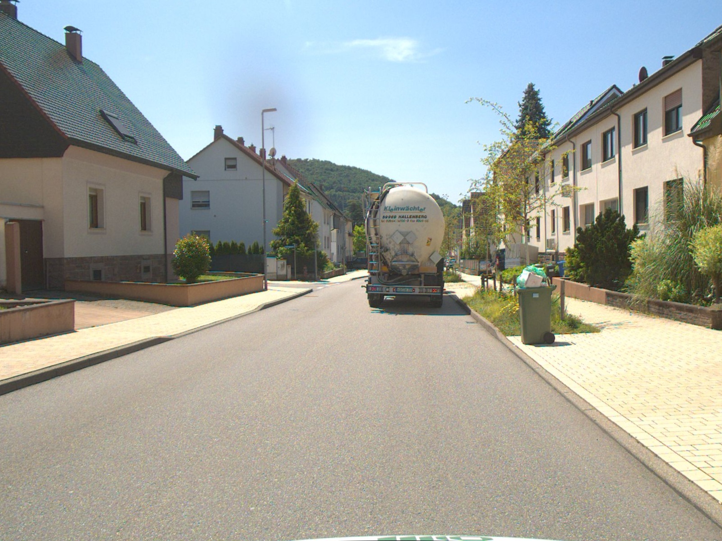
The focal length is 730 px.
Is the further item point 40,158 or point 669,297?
point 40,158

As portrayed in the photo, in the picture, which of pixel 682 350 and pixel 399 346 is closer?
pixel 682 350

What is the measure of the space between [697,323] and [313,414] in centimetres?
1020

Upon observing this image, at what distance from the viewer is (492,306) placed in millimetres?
20229

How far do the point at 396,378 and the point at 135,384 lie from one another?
334cm

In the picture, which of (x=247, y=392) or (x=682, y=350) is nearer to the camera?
(x=247, y=392)

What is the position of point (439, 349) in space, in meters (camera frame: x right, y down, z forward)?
(1.39, 1.33, 12.87)

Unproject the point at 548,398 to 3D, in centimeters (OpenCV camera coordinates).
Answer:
(217, 142, 837)

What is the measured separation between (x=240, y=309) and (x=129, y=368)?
37.8 ft

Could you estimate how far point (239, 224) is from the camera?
5743 cm

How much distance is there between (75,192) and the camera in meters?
23.6

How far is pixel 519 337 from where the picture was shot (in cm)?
1443

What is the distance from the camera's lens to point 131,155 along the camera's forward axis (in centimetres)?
2652

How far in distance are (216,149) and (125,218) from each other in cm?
3102

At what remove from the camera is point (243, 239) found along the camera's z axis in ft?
188

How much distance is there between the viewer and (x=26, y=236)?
21.9m

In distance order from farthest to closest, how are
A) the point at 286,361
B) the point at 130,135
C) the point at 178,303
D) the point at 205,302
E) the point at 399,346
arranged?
the point at 130,135
the point at 205,302
the point at 178,303
the point at 399,346
the point at 286,361

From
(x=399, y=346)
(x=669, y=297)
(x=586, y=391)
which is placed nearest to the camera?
(x=586, y=391)

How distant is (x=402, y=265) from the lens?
22.1m

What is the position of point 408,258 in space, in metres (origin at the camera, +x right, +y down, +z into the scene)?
(1.43, -0.35, 22.01)

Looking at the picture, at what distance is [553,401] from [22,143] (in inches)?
783

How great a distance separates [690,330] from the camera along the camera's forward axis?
13.4m

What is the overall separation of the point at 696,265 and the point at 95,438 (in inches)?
576
